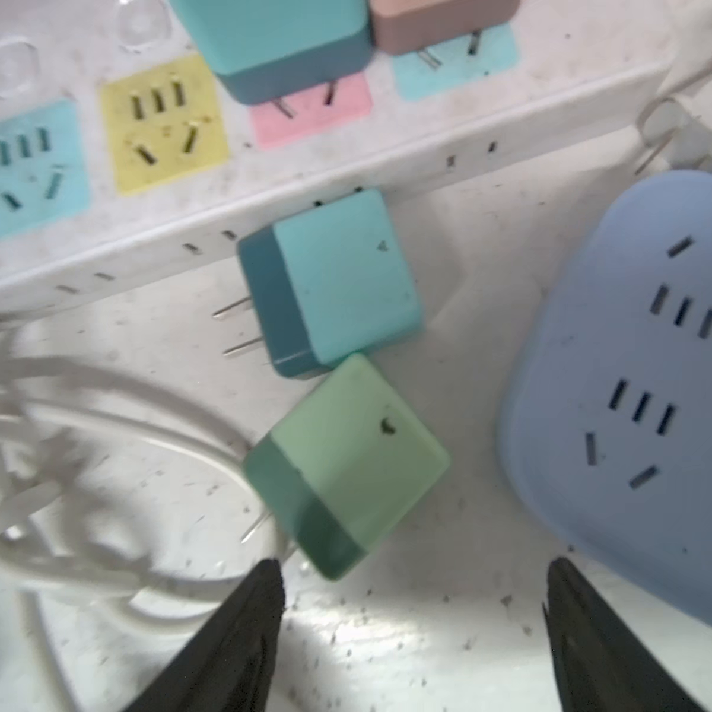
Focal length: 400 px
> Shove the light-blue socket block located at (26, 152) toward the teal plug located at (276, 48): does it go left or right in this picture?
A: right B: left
A: right
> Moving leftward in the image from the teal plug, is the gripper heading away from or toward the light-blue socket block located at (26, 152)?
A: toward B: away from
A: toward
